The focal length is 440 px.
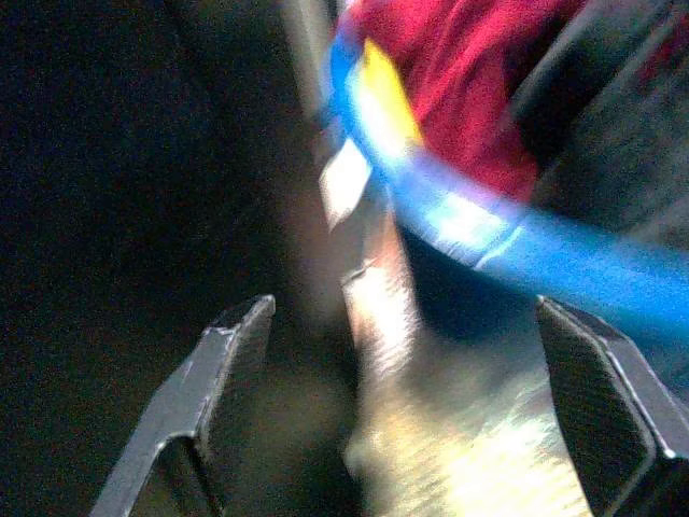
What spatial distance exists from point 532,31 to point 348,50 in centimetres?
8.1

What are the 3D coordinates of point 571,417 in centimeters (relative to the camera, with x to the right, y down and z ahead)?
(4.6, 3.3, 9.1)

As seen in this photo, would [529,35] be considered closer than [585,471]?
No

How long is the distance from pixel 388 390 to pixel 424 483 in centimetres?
8.3

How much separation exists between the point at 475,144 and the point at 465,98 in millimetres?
21

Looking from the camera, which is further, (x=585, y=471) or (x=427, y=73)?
(x=427, y=73)

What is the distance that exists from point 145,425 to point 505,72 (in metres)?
0.20

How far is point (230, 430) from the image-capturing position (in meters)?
0.08

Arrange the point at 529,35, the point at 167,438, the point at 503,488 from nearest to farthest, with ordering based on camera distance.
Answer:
the point at 167,438 < the point at 529,35 < the point at 503,488

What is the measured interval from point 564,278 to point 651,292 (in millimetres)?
20

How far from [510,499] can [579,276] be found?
0.28 metres

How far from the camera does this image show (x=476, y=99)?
0.20 m

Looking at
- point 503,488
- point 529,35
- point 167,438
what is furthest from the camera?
point 503,488

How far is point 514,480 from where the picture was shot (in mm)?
339

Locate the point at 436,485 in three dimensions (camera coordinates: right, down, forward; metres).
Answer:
(0.070, 0.179, 0.350)

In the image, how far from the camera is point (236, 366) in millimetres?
84

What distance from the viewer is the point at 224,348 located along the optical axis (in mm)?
81

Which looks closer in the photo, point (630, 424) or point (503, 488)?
point (630, 424)

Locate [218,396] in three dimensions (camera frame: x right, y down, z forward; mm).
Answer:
(-22, 23, 74)

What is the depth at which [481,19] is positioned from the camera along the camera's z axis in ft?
0.62

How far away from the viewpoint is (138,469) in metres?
0.06

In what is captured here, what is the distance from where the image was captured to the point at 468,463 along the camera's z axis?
0.35 metres

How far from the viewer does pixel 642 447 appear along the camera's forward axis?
0.07 m
